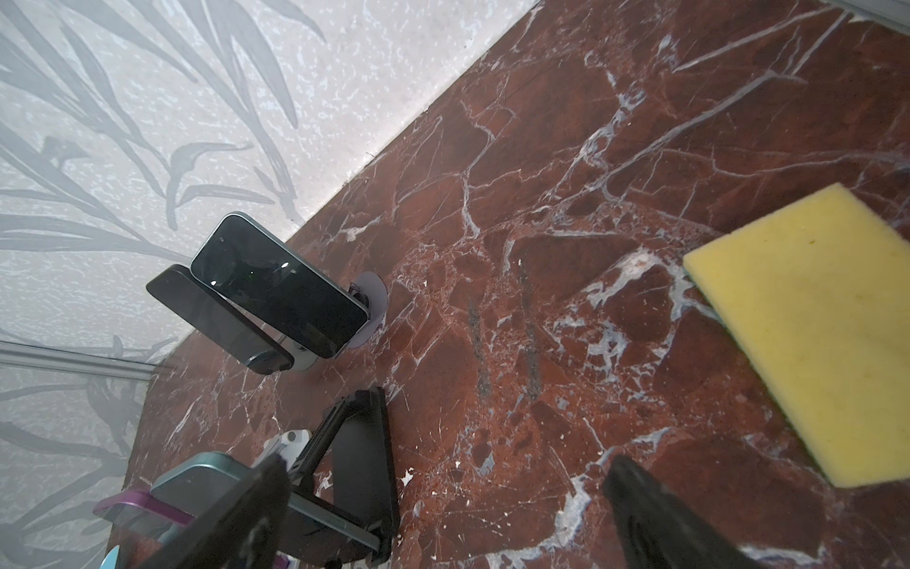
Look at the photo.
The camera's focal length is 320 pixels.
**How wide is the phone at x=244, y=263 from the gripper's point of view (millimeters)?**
I'd say 70 mm.

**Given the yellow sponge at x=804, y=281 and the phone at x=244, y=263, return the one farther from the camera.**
The phone is more distant.

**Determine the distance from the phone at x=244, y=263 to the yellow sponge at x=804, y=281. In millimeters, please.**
367 mm or so.

